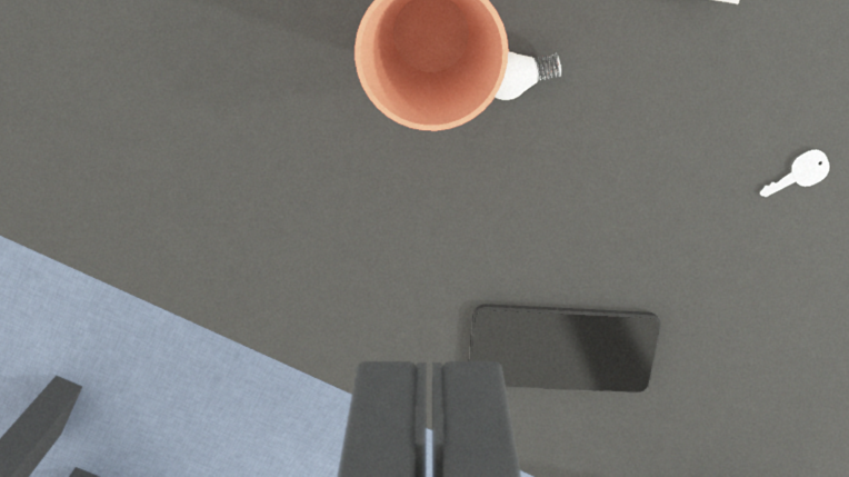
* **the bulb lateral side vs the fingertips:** Right.
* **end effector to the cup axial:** 41 cm.
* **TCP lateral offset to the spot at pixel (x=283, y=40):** Left by 10 cm.
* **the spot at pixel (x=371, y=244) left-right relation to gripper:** Left.
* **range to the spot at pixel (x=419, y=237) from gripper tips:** 43 cm.
